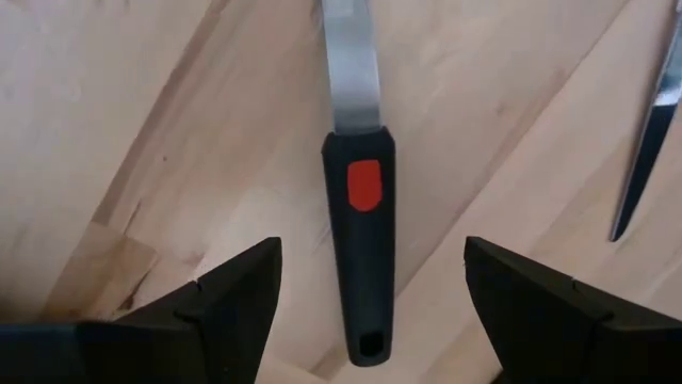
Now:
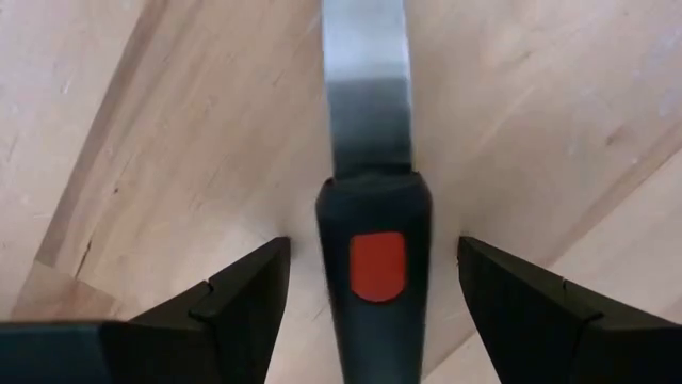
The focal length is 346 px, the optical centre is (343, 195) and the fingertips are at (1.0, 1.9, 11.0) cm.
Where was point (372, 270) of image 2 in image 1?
[364, 186]
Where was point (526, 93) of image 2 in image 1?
[445, 81]
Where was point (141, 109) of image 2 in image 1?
[190, 99]
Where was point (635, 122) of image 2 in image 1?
[511, 97]
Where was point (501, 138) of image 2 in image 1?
[431, 113]
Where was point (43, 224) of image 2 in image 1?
[103, 190]
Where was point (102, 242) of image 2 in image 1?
[150, 202]
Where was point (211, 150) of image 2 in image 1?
[238, 128]
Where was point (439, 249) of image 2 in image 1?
[400, 181]
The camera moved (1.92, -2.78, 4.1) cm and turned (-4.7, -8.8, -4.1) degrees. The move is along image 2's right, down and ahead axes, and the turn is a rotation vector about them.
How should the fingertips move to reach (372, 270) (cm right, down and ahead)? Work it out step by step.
In image 1: (364, 186)
Lens distortion: small
Corrected for the turn = (364, 186) rotated by (4.7, 8.8, 4.1) degrees = (420, 160)
Shift in y = 160 - 270 = -110 px
Pixels from centre = 160 - 195 = -35 px
Depth = (focal length * move down - pixels from centre * move ahead) / shift = (346 * (-2.78) - (-35) * 4.1) / (-110) = (-961.88 - (-143.5)) / (-110) = -818.38 / (-110) = 7.4 cm
Right of the camera = (x - centre x) * depth / focal length = (372 - 343) * 7.4 / 346 = 0.6 cm
Down from the camera = (y - centre y) * depth / focal length = (270 - 195) * 7.4 / 346 = 1.6 cm
Offset = (right, down, depth) - fingertips = (0.6, 1.6, 7.4) - (1.0, 1.9, 11.0) = (-0.4, -0.3, -3.6) cm
Is that point where the fingertips would close? maybe
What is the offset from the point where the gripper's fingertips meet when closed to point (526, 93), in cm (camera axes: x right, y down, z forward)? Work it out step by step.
In image 1: (445, 81)
Lens distortion: small
Corrected for the turn = (445, 81) rotated by (4.7, 8.8, 4.1) degrees = (520, 51)
Shift in y = 51 - 93 = -42 px
Pixels from centre = 51 - 195 = -144 px
Depth = (focal length * move down - pixels from centre * move ahead) / shift = (346 * (-2.78) - (-144) * 4.1) / (-42) = (-961.88 - (-590.4)) / (-42) = -371.48 / (-42) = 8.8 cm
Right of the camera = (x - centre x) * depth / focal length = (526 - 343) * 8.8 / 346 = 4.7 cm
Down from the camera = (y - centre y) * depth / focal length = (93 - 195) * 8.8 / 346 = -2.6 cm
Offset = (right, down, depth) - fingertips = (4.7, -2.6, 8.8) - (1.0, 1.9, 11.0) = (3.7, -4.5, -2.2) cm
Is that point where the fingertips would close? no
